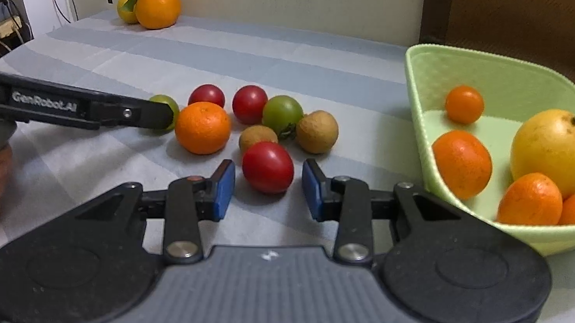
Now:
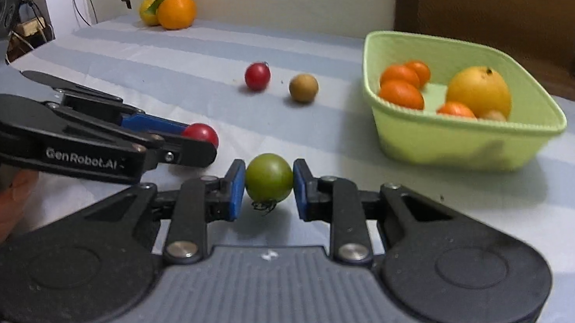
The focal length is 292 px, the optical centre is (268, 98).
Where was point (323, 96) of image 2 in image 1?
[343, 138]
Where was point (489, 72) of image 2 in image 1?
[574, 122]
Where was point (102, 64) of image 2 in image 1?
[66, 78]
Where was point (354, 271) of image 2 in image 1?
on the gripper
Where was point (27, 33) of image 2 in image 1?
[2, 34]
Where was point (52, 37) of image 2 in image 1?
[30, 38]
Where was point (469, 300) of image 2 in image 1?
on the gripper
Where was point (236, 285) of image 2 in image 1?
on the gripper
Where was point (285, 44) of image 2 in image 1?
[287, 51]
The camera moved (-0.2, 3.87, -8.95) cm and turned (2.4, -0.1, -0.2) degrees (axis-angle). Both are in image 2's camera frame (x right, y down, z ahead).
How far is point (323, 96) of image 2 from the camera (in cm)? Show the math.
In image 1: (343, 138)
Lens distortion: small
With the camera's turn undone = (343, 138) rotated by (-2.4, 0.1, 0.2) degrees = (344, 151)
Disparity in y = 151 - 96 = 55 px
Pixels from centre = 151 - 98 = 53 px
Depth = (focal length * move down - pixels from centre * move ahead) / disparity = (292 * 3.87 - 53 * (-8.95)) / 55 = (1130.04 - (-474.35)) / 55 = 1604.39 / 55 = 29.2 cm
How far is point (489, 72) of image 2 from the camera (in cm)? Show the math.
In image 1: (574, 122)
Lens distortion: too large to triangulate
Depth by eye ~ 18.2 cm
